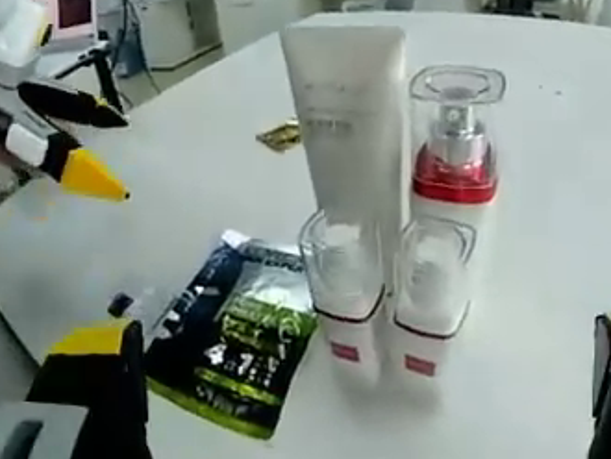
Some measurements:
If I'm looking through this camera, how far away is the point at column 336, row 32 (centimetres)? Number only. 15.1
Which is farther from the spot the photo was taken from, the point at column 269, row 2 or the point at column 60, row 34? point at column 269, row 2
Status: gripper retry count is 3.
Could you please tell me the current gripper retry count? The gripper retry count is 3.
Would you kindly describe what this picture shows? A white tabletop holds a group of white cosmetic-style containers beside a dark and green packet, with black and yellow gripper parts around the edges.
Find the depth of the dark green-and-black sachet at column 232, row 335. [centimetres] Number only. 26.9
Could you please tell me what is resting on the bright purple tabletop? The tabletop is white, not purple.
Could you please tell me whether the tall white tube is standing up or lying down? Standing upright
